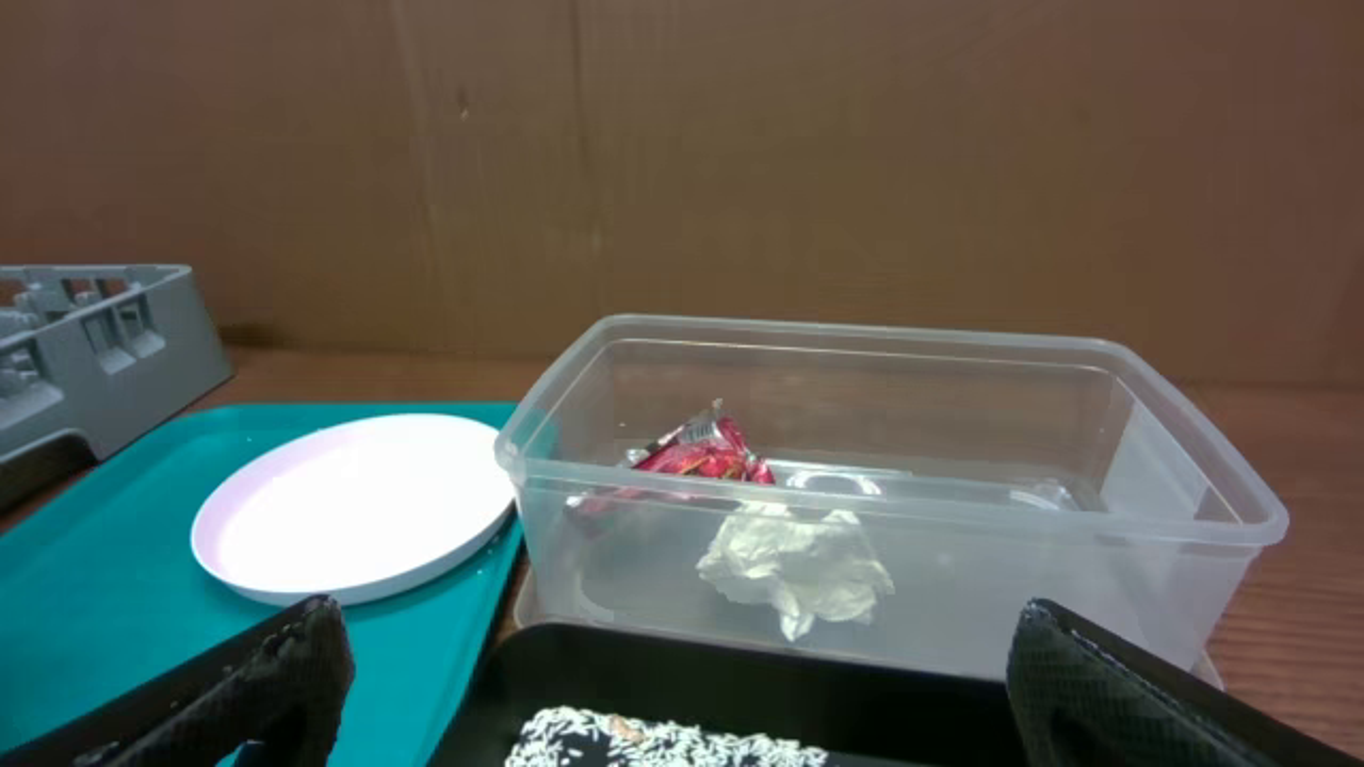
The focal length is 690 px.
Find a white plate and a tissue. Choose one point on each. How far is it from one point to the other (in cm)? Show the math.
White plate: pixel (371, 501), depth ≈ 43.3 cm
Tissue: pixel (789, 563), depth ≈ 29.6 cm
Difference in the image plane ≈ 24.0 cm
Depth difference = 43.3 - 29.6 = 13.7 cm
Straight-line distance = sqrt(difference in the image plane^2 + depth difference^2) = sqrt(24.0^2 + 13.7^2) = 27.6 cm
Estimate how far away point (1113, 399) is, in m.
0.375
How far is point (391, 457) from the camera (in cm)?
48.1
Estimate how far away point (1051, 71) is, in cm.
49.3
